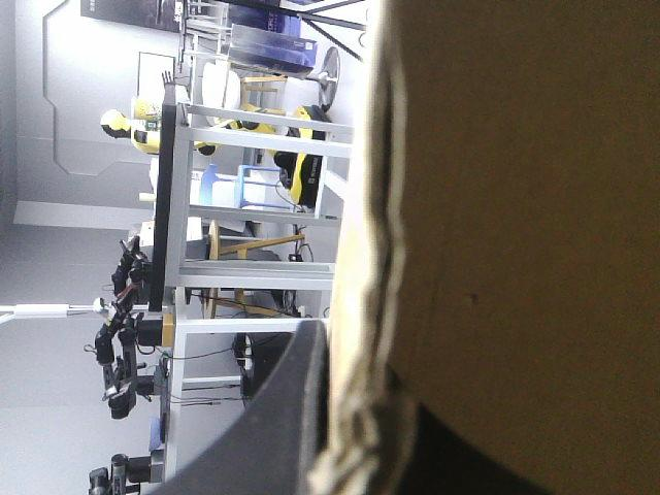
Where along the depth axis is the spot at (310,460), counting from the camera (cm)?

About 6.5 centimeters

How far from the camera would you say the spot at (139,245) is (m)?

About 2.326 meters

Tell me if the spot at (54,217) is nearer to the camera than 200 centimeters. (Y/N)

N

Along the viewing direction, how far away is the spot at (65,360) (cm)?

About 343.8 centimeters

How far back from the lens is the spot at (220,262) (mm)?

About 2033 millimeters

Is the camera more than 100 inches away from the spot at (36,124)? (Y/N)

Y

